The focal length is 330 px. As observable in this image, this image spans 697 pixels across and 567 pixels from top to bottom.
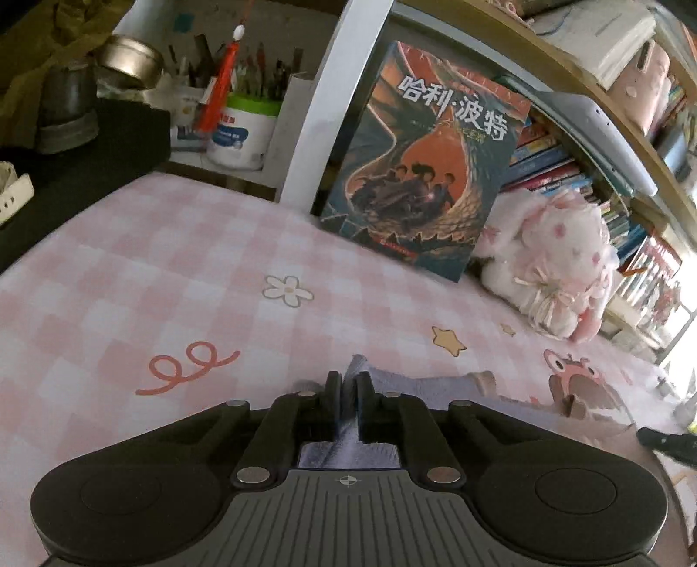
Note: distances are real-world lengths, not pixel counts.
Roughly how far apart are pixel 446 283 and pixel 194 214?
0.901ft

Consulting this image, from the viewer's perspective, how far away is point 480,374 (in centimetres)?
21.2

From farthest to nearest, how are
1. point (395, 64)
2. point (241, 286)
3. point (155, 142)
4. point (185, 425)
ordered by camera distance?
1. point (155, 142)
2. point (395, 64)
3. point (241, 286)
4. point (185, 425)

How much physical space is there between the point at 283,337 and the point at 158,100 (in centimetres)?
40.6

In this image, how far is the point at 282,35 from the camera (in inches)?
16.68

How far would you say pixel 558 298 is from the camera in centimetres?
34.2

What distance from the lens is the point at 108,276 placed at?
0.582 feet

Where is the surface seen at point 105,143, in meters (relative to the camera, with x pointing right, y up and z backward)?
(-0.246, 0.159, -0.230)

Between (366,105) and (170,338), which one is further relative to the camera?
(366,105)

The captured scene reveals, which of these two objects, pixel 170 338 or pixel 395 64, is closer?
pixel 170 338

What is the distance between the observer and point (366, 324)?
245 millimetres

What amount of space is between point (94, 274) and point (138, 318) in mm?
56

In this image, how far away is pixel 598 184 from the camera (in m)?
0.399

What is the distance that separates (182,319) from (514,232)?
35.5cm

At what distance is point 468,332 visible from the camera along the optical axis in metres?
0.292

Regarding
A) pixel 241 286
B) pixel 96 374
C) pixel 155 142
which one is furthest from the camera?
pixel 155 142

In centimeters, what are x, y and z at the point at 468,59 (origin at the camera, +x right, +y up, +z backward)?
(18.9, 38.5, -38.7)

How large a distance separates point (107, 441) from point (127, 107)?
1.209ft

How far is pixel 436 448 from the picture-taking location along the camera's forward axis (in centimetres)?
6.9

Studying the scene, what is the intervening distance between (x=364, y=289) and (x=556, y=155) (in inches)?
15.09

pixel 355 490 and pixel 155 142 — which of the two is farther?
pixel 155 142

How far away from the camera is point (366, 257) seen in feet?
1.085

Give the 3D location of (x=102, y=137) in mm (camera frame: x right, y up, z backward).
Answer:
(-250, 166, -227)
